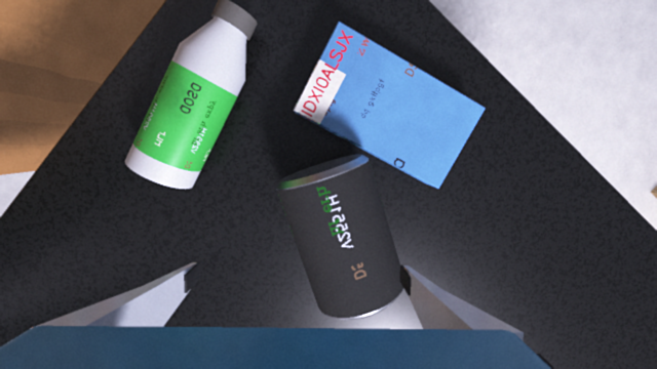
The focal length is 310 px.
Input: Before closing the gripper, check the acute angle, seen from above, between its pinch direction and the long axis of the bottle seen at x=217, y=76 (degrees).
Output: 63
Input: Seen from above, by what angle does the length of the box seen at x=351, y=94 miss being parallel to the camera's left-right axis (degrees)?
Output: 28
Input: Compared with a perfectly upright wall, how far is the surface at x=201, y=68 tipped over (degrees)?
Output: 82
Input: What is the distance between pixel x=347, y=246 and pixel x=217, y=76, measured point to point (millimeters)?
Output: 148
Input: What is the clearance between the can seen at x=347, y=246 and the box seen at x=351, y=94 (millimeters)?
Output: 6
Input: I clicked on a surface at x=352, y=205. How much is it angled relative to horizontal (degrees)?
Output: 20
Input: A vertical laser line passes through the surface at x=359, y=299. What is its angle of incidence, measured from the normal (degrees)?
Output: 4
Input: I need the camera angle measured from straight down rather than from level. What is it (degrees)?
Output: 9
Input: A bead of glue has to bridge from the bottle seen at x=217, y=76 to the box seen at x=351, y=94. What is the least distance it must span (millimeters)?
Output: 43
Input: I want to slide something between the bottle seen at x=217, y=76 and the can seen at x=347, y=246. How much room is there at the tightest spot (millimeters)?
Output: 60
